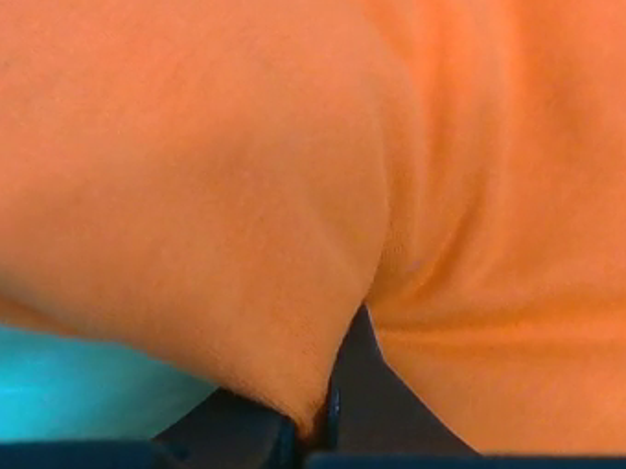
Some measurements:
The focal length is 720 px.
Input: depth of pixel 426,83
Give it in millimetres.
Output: around 158 mm
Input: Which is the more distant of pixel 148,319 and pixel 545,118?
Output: pixel 545,118
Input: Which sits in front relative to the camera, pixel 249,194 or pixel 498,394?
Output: pixel 249,194
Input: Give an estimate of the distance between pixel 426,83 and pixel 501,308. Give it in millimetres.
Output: around 52 mm
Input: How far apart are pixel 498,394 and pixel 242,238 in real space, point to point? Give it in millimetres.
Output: around 69 mm
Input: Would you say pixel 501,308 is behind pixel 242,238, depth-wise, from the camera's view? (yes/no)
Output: yes
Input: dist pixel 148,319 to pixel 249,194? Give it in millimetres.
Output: around 27 mm
